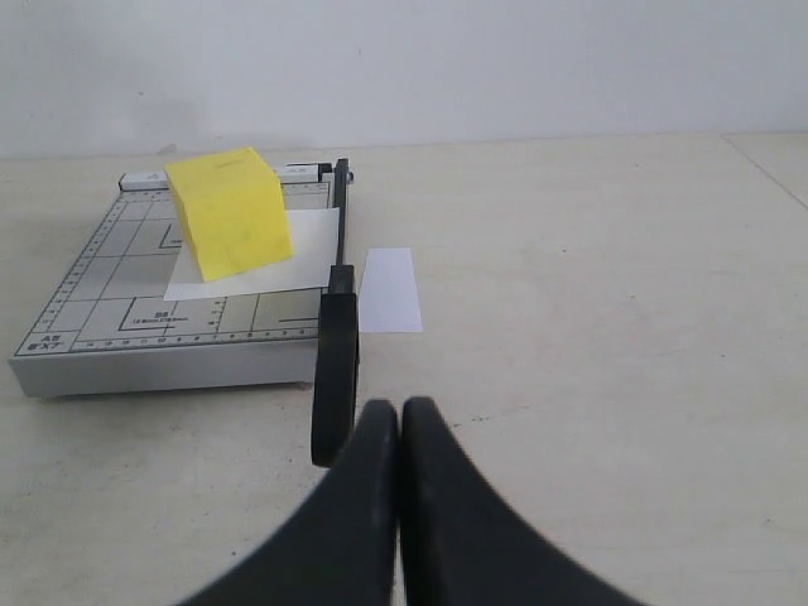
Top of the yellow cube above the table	4 in
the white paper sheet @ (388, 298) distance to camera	18 in
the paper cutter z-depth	15 in
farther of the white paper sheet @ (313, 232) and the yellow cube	the white paper sheet
